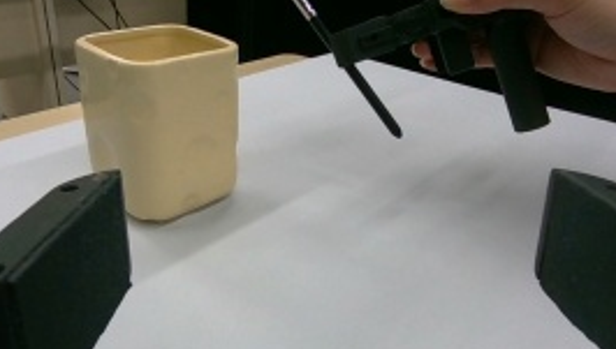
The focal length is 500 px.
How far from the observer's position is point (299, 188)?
386 millimetres

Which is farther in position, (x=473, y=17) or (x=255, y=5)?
(x=255, y=5)

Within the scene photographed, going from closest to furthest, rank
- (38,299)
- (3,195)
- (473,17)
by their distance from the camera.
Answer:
(38,299) < (473,17) < (3,195)

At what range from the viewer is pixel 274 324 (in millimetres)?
260

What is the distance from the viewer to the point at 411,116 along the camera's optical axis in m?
0.54

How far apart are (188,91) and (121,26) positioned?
5.300ft

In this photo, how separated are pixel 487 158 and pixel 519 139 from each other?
7.0 centimetres

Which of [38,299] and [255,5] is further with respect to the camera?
[255,5]

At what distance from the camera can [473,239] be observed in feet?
1.12

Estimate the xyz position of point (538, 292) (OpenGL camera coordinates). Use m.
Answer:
(0.134, -0.069, -0.298)

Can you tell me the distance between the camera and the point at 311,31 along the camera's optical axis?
149.9 cm

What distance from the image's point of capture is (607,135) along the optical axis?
533 millimetres

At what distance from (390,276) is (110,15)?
1672mm

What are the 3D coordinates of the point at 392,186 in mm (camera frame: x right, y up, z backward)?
(66, -9, -401)

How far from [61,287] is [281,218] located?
0.897 feet

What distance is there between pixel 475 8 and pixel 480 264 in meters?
0.16

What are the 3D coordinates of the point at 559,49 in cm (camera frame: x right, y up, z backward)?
(16.0, 8.0, -32.2)

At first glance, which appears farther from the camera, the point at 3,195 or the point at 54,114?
the point at 54,114

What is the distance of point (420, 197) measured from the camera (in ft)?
1.27

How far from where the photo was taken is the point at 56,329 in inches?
2.88

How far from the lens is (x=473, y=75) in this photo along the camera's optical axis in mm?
1240

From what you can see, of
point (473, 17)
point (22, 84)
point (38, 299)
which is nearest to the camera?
point (38, 299)

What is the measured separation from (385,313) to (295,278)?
5.5 cm
